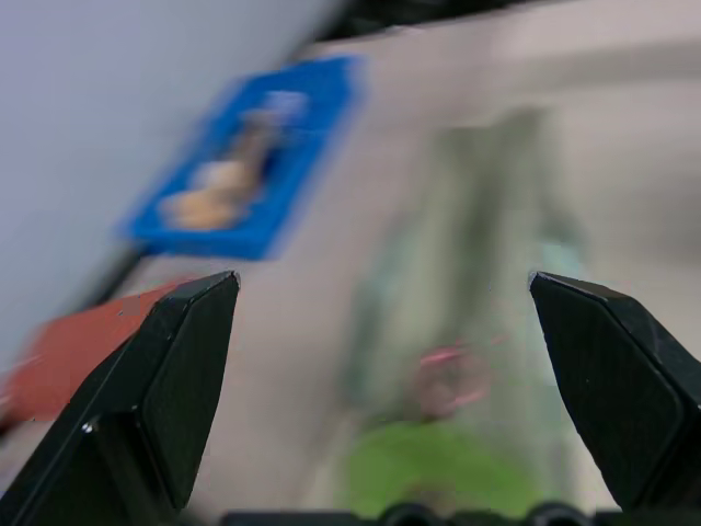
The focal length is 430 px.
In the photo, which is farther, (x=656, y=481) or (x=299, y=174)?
(x=299, y=174)

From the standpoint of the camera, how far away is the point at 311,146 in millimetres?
550

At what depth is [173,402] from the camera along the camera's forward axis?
0.067m

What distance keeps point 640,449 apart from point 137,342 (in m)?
0.082

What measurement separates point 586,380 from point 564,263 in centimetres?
29.3

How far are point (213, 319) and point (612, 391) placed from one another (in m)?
0.075

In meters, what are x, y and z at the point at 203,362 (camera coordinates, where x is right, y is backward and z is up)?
(-0.027, -0.079, -0.018)

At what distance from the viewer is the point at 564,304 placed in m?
0.091

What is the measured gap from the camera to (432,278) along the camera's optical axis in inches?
14.52

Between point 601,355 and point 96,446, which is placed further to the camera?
point 601,355

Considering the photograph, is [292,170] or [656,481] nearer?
[656,481]

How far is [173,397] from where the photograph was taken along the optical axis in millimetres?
67

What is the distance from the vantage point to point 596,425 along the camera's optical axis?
0.078m

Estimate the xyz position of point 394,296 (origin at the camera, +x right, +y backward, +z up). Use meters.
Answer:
(0.038, -0.377, -0.027)

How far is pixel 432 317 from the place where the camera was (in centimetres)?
34.4

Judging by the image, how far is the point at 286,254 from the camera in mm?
503

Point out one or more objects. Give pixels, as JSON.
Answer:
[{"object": "keychain", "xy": [448, 384]}]
